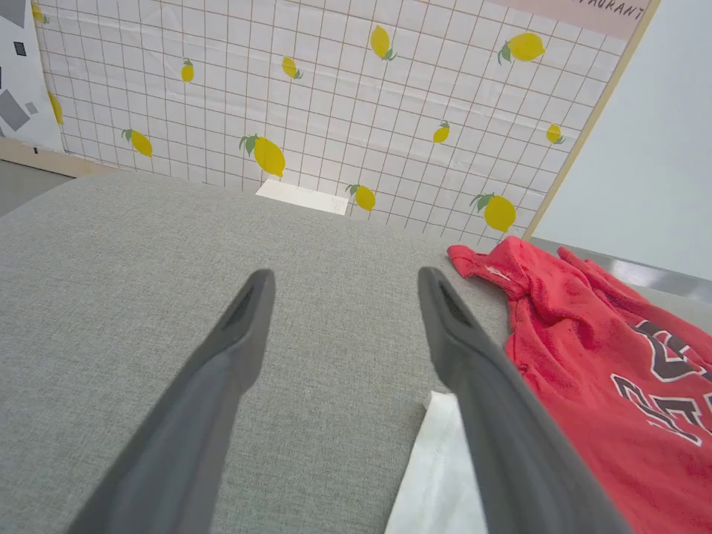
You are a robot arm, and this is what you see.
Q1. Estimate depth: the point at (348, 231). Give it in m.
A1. 0.386 meters

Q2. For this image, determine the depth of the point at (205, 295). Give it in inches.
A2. 10.2 inches

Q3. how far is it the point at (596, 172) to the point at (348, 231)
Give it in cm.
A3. 94.9 centimeters

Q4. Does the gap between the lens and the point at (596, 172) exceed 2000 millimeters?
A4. No

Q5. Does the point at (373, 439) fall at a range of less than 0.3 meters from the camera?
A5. Yes

